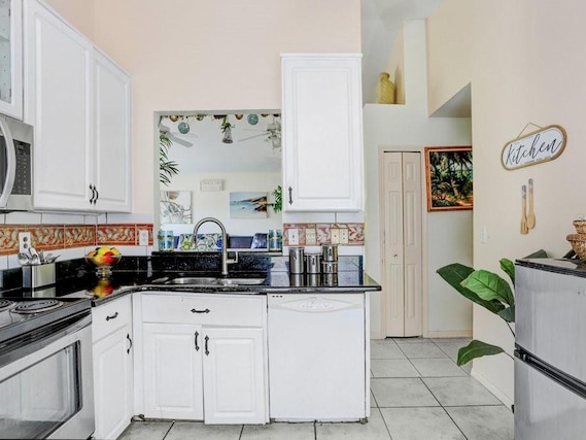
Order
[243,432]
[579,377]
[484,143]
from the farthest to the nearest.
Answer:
1. [484,143]
2. [243,432]
3. [579,377]

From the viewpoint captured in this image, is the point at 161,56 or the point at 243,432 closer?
the point at 243,432

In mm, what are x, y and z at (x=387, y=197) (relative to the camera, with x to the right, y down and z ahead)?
(1045, -249, 3898)

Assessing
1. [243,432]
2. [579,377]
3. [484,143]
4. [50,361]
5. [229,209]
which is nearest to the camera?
[579,377]

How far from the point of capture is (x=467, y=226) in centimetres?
385

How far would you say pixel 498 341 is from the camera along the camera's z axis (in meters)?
2.48

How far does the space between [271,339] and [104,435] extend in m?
0.96

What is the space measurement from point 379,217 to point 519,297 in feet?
7.87

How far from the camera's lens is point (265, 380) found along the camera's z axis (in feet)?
6.96

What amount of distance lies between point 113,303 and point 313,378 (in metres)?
1.21

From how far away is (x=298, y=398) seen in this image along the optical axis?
2.12 metres

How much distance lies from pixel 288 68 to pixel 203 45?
82cm

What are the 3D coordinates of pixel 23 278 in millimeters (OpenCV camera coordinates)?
(-1515, 330, 2084)

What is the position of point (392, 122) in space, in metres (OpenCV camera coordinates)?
(1.10, -1.07, 3.88)

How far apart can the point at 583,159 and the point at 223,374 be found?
7.33ft

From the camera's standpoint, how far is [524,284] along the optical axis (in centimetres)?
146

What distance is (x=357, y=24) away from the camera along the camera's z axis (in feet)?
8.74

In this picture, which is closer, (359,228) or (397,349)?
(359,228)

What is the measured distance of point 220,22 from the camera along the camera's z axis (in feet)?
9.00

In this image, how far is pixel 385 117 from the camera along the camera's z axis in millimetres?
3882

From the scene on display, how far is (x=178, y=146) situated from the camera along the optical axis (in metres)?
5.50

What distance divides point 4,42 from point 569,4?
108 inches

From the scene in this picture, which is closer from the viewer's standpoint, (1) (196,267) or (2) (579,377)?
(2) (579,377)
